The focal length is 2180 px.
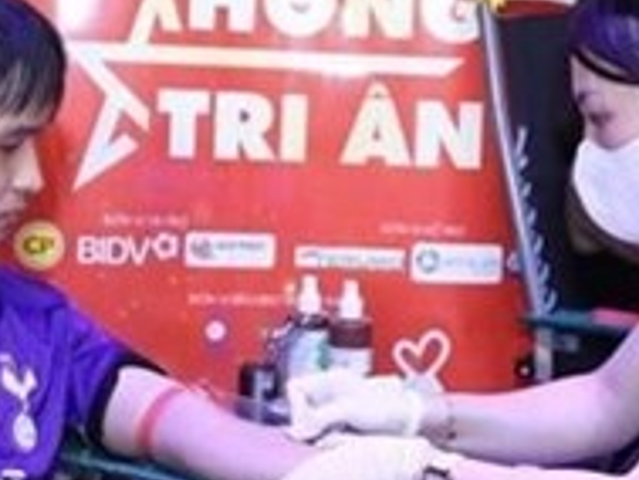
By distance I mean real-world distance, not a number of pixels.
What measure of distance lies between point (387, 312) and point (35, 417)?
1.06 metres

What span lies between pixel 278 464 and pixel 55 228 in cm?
94

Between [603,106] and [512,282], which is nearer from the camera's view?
[603,106]

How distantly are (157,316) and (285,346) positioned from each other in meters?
0.18

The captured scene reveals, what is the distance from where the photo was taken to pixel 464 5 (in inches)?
117

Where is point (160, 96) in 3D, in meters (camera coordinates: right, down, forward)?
(-0.20, -0.19, 2.88)

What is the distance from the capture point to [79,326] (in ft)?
6.94

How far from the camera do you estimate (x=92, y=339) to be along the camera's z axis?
6.96 ft

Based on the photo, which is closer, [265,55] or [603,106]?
[603,106]

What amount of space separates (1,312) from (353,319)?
955 millimetres

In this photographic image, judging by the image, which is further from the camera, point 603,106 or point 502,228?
point 502,228

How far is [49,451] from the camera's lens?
203 cm

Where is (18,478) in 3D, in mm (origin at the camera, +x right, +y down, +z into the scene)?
(-268, 213, 1978)

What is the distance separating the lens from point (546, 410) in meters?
2.25

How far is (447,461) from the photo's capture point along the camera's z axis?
1.89 metres

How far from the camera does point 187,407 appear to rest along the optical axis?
2.06 m

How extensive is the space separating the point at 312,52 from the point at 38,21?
1060 millimetres

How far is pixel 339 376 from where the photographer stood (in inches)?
90.0

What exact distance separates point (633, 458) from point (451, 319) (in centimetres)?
73

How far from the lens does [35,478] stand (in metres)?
2.01

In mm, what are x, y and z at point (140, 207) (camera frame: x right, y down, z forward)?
(-232, -41, 2890)
